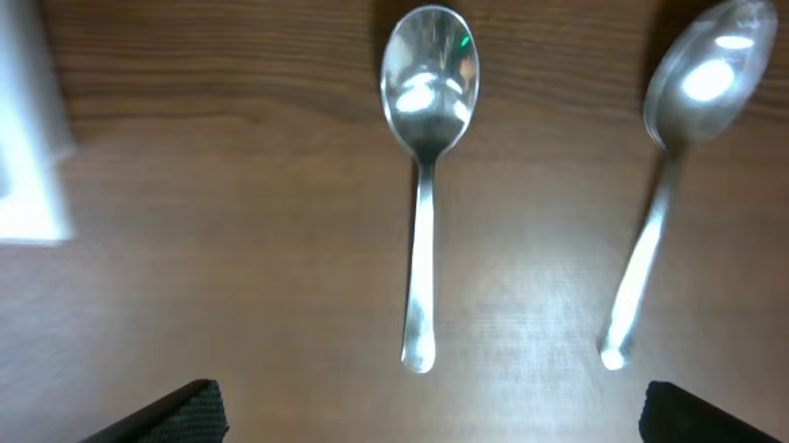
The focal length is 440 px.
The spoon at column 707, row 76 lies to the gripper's right.
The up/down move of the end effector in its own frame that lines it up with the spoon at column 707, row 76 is 0.058 meters up.
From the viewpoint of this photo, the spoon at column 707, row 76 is 0.188 meters away.
